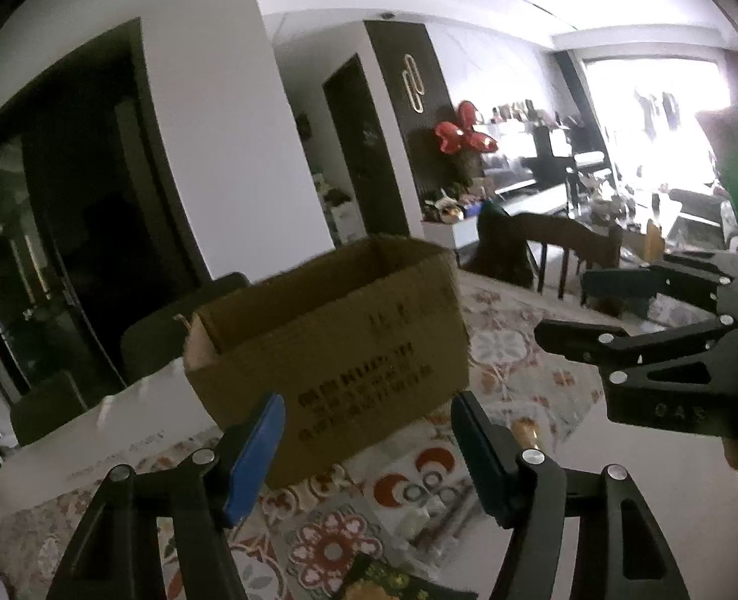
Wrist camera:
Query: How far from the camera would you say the spot at pixel (287,60) is? (Unit: metres)
Result: 2.480
Query: Which is nearer to us in this shot, the spot at pixel (535,436) or the spot at pixel (224,263)?
Result: spot at pixel (535,436)
Query: Not the pixel distance, the real one: how far is the spot at pixel (382,212) from the spot at pixel (287,60)? (Unit: metres)
Result: 2.030
Query: Measure how far the spot at pixel (208,120) and the spot at pixel (535,436) are from each other. (Unit: metres)
Result: 1.489
Query: Which of the spot at pixel (208,120) and the spot at pixel (382,212) is at the front, depth-wise?
Result: spot at pixel (208,120)
Query: Along the viewing direction, how far away is the spot at pixel (507,316)? (Unit: metres)
Result: 0.403
Query: I'd like the distance from the camera to the spot at pixel (110,362). (Unit: metres)
Result: 1.166
Query: Distance of the spot at pixel (224,263) relative to the spot at pixel (110,362)? (Unit: metres)
Result: 0.845
